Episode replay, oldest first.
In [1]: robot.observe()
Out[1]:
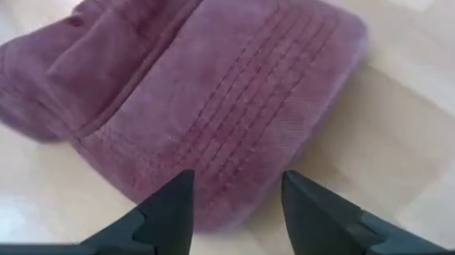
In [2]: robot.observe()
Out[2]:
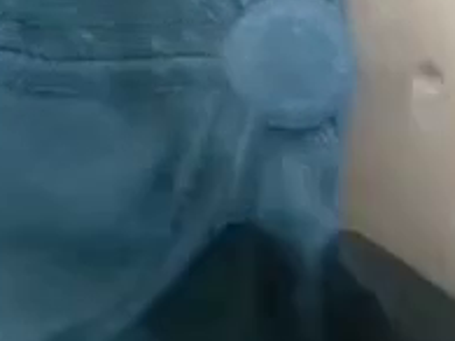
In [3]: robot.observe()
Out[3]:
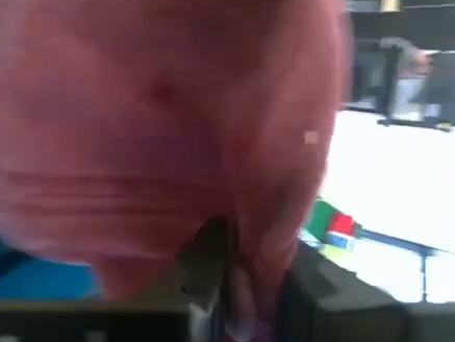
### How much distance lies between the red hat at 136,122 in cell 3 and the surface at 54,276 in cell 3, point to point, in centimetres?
14.3 centimeters

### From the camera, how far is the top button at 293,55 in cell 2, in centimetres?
9.2 centimeters

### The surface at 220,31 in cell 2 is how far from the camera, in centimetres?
9.5 centimeters

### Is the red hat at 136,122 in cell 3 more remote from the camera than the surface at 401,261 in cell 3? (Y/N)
N

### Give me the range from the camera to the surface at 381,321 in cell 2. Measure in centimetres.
7.9 centimeters

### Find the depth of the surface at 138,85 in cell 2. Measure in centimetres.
9.8 centimeters

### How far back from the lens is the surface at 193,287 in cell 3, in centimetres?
6.1 centimeters

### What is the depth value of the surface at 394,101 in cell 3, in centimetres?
287.5 centimeters

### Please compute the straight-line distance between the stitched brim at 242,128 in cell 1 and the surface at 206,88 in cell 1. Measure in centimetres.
2.4 centimeters

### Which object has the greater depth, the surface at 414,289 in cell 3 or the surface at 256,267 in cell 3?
the surface at 414,289 in cell 3

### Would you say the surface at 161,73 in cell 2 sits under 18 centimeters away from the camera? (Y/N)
Y

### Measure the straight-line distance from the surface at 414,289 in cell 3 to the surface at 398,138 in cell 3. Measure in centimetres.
120.1 centimeters

